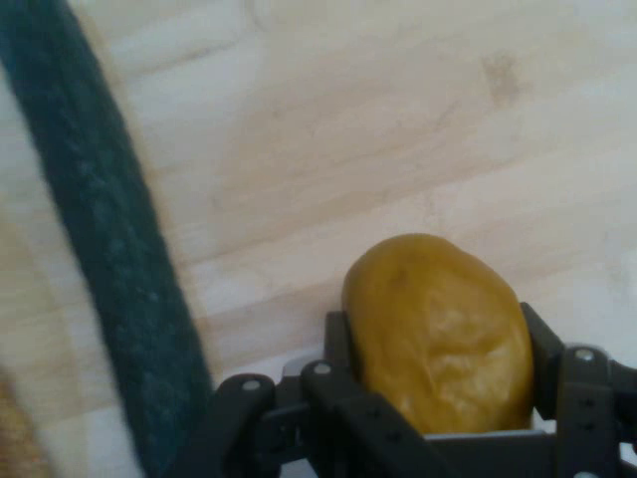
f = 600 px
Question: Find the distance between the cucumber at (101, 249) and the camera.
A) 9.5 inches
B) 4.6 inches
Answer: A) 9.5 inches

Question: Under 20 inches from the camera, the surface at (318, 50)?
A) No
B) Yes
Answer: B) Yes

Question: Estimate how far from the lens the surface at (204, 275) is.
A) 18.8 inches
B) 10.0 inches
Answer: B) 10.0 inches

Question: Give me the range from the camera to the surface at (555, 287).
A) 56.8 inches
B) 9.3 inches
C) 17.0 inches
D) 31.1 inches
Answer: B) 9.3 inches

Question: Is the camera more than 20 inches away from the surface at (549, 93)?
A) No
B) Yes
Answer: A) No

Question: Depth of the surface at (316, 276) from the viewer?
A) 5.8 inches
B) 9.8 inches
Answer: B) 9.8 inches

